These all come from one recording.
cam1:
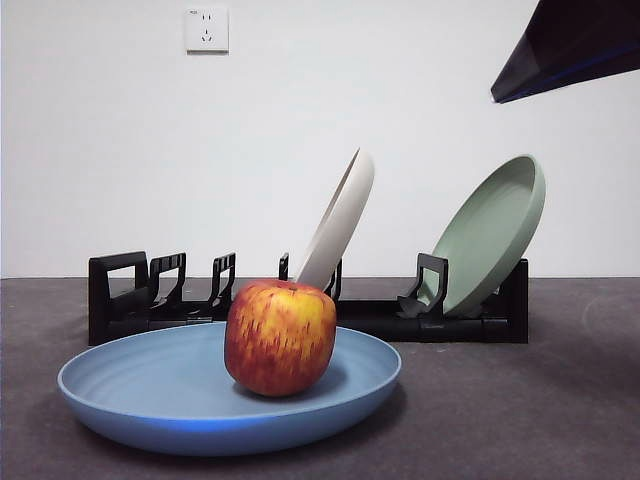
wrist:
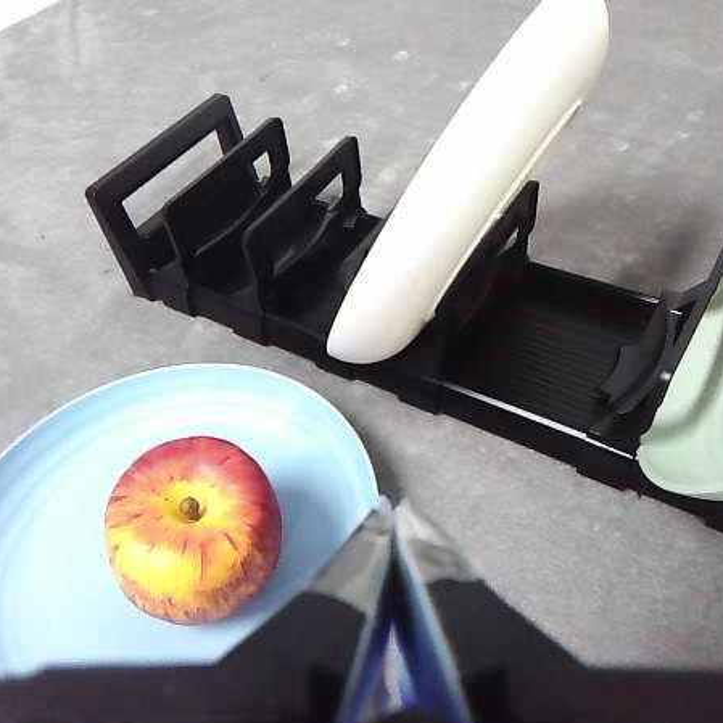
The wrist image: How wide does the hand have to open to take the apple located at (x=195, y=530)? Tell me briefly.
About 6.7 cm, judging by the image.
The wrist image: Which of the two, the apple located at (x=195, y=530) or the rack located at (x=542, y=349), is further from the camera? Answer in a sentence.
The rack is further.
